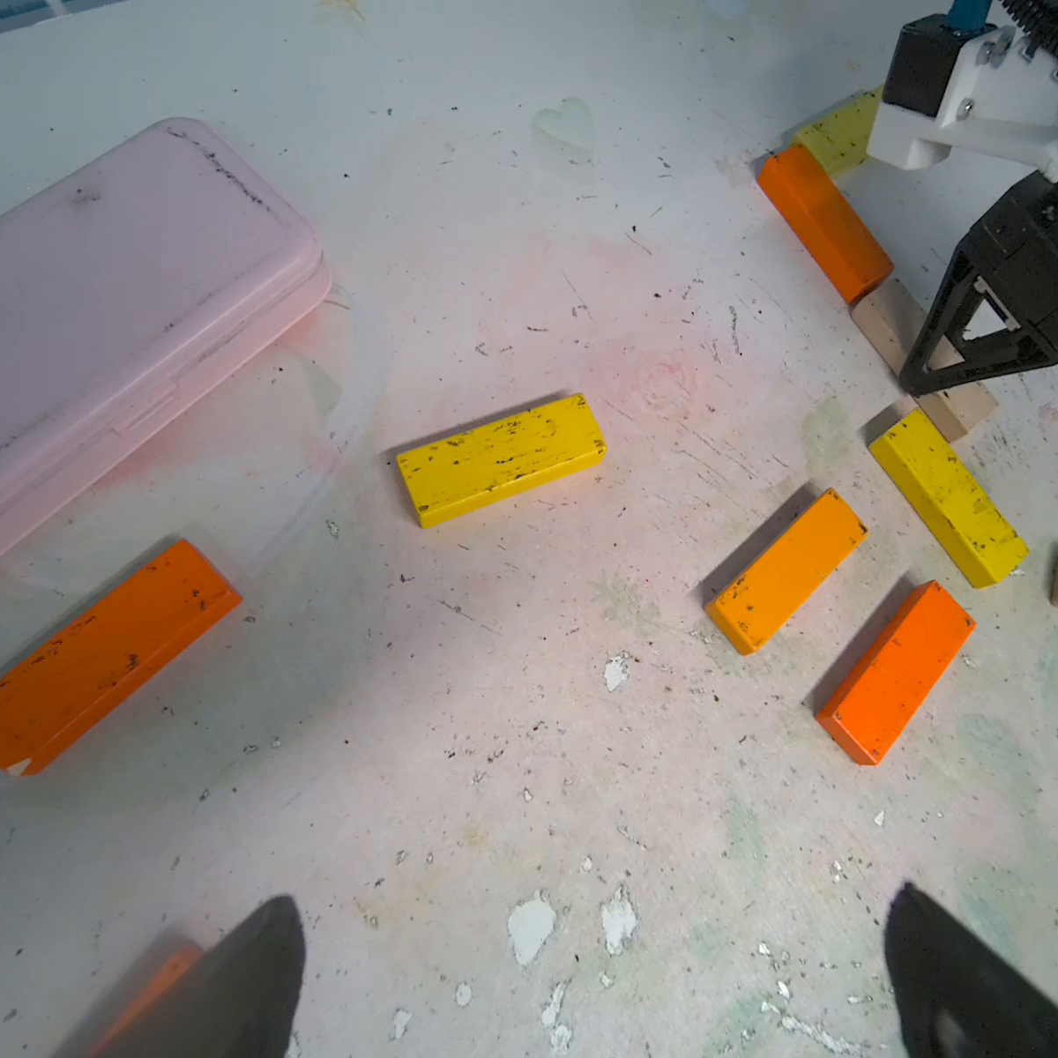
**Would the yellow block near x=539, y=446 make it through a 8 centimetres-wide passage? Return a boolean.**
true

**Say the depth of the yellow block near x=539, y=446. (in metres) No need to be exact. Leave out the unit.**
0.26

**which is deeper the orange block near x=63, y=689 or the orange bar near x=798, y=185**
orange bar

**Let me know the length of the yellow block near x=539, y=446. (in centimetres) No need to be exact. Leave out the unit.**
9

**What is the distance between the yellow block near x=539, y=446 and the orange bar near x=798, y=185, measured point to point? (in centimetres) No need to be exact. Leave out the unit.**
21

